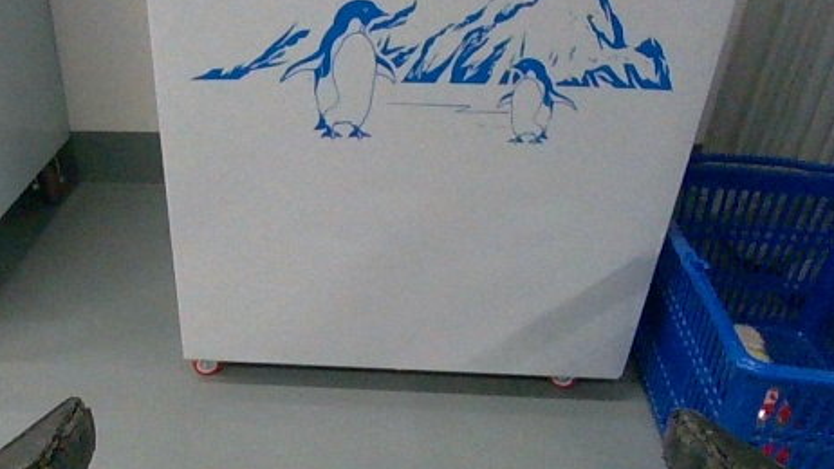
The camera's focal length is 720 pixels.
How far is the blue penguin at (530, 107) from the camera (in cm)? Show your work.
Real size: about 6.2 cm
Endpoints: (504, 74), (546, 126)
Size in pixels = sqrt((546 - 504)^2 + (126 - 74)^2) = 67 px
Distance from the camera = focal length * real size / size in pixels = 720 * 6.2 / 67 = 66.6 cm
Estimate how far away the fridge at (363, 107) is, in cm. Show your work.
Real size: about 48.8 cm
Endpoints: (159, 107), (703, 107)
Size in pixels = 703 - 159 = 544 px
Distance from the camera = focal length * real size / size in pixels = 720 * 48.8 / 544 = 64.6 cm
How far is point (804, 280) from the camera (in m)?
0.897
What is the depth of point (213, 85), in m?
0.654
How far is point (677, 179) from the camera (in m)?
0.669
